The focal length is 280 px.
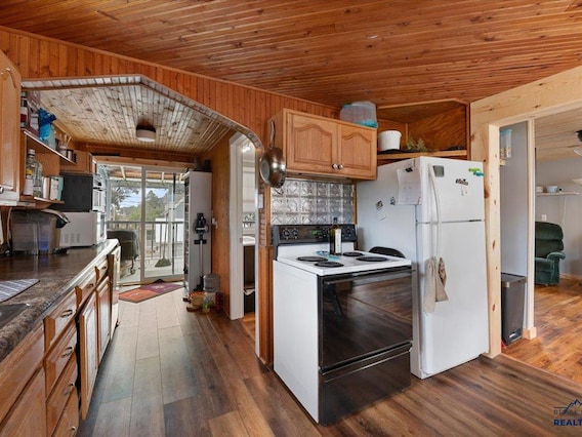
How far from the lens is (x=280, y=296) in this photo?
6.99 ft

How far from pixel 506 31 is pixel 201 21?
1.75 meters

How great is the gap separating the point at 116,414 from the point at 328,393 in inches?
52.4

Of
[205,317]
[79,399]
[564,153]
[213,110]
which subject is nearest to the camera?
[79,399]

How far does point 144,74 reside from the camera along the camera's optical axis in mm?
1904

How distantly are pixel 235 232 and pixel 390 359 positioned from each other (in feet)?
6.94

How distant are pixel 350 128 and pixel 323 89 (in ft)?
1.33

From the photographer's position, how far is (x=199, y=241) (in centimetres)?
428

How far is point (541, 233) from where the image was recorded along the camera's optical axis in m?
4.71

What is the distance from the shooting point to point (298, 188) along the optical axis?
245 cm

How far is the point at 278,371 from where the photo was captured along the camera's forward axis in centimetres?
215

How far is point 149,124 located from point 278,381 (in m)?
3.33

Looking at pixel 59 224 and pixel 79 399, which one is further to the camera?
pixel 59 224

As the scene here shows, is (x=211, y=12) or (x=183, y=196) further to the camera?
(x=183, y=196)

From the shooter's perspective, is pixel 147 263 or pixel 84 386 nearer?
pixel 84 386

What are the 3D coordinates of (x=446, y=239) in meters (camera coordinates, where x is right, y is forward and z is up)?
(1.22, 2.14, -0.16)

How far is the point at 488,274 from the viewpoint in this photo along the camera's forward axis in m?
2.45

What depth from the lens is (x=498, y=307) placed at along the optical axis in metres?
2.48

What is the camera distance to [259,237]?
2464 mm

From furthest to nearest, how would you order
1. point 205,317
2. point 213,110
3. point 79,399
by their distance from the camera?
point 205,317 > point 213,110 > point 79,399

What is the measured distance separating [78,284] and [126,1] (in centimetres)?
147

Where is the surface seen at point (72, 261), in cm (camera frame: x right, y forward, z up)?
(-150, 193, -29)

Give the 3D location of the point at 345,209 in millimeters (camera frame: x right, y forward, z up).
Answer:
(535, 2675, 85)
